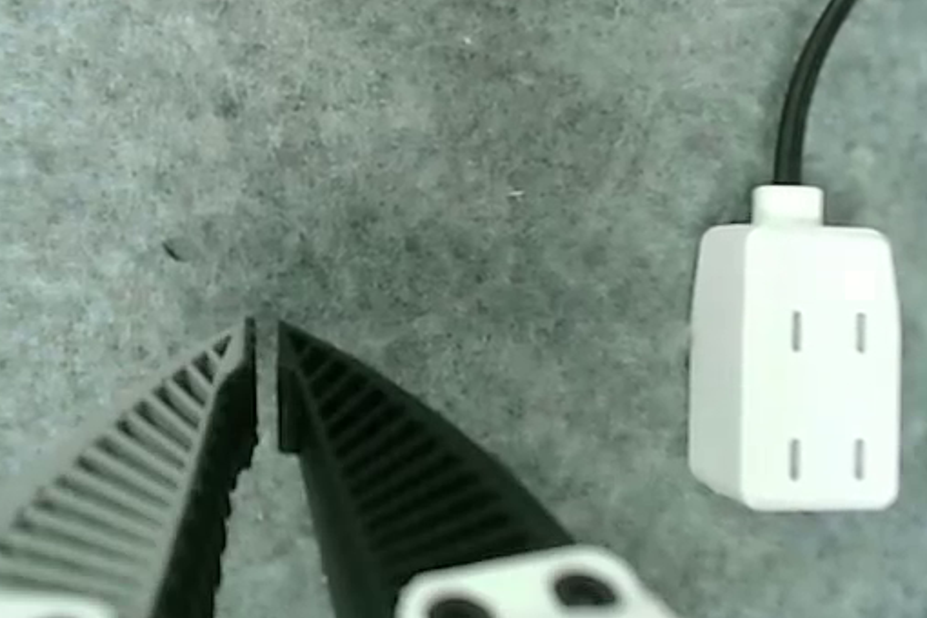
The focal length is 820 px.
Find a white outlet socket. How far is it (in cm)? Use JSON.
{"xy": [791, 369], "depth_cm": 14.0}
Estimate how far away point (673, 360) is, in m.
0.159
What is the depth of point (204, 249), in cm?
14.5
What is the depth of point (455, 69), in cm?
15.2
